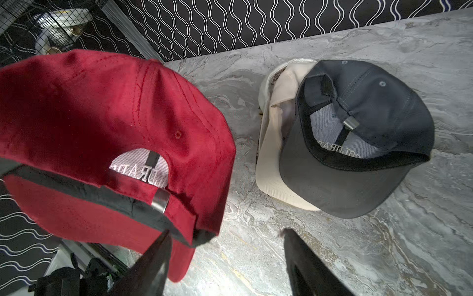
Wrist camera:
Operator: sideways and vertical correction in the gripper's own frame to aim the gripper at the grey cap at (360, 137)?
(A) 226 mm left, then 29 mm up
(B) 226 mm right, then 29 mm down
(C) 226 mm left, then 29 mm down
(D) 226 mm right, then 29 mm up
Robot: (B)
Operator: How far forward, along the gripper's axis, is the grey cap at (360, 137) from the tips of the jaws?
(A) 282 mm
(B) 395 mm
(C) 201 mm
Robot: (C)
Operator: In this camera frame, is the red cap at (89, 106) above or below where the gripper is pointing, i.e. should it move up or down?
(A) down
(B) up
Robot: (B)
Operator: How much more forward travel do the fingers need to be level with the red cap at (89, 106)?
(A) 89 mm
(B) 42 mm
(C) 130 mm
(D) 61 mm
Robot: (A)
